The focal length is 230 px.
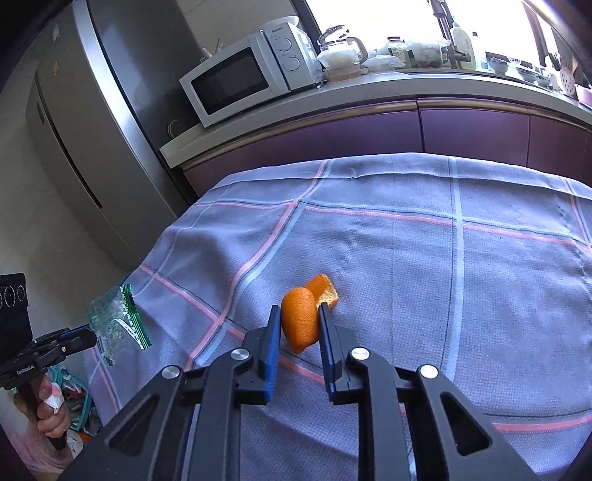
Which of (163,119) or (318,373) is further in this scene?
(163,119)

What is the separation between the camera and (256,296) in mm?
177

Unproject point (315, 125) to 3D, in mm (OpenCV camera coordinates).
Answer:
(41, -309, 473)

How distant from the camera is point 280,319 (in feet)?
0.38

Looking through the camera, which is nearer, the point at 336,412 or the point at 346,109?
the point at 336,412

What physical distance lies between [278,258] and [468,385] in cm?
18.0

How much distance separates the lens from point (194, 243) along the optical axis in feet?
0.87

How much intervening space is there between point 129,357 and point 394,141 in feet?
2.04

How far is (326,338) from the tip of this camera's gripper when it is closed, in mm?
40

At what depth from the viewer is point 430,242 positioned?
0.517ft

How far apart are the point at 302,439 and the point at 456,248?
6.62 inches

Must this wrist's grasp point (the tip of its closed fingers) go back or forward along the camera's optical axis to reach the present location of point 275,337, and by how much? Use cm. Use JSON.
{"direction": "back", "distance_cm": 3.5}

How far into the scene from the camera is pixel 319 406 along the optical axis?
4.30 inches

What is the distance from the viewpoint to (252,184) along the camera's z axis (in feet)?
1.09

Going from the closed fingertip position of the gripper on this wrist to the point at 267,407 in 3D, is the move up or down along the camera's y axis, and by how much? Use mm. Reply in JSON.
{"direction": "down", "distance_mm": 57}

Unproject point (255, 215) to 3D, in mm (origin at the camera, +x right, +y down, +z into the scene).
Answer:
(-52, -50, 272)

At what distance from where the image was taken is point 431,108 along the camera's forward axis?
362mm

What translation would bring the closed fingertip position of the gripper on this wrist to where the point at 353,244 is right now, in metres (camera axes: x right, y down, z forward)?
(0.046, -0.047, 0.057)

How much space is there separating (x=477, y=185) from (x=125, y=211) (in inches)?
42.31

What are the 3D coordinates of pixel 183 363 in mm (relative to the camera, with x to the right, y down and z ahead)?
(-96, 90, 159)

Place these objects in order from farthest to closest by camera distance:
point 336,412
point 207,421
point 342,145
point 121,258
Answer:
point 121,258 → point 342,145 → point 336,412 → point 207,421

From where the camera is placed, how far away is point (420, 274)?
14.4cm

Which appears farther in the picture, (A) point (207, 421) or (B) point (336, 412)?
(B) point (336, 412)

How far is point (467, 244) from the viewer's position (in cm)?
14.2

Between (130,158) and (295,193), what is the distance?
0.64 metres

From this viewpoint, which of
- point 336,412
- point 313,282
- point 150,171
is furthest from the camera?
point 150,171

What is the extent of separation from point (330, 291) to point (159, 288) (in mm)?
216
